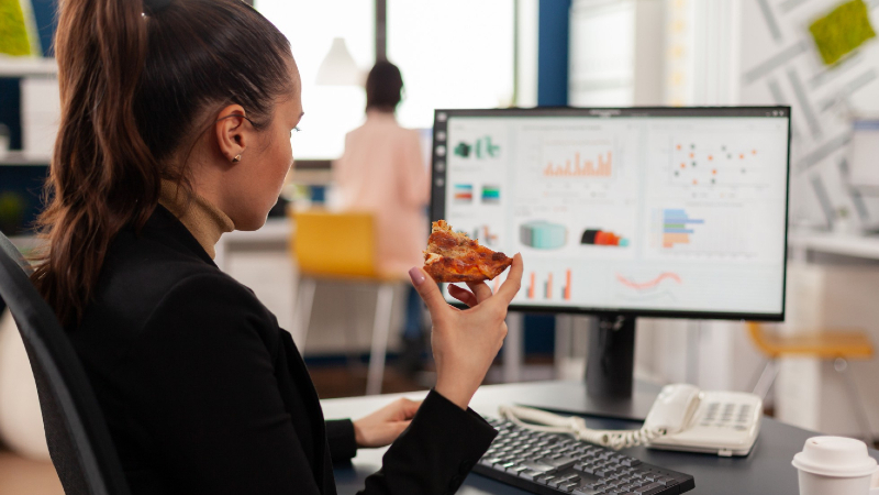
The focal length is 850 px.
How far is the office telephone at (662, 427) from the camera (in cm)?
110.3
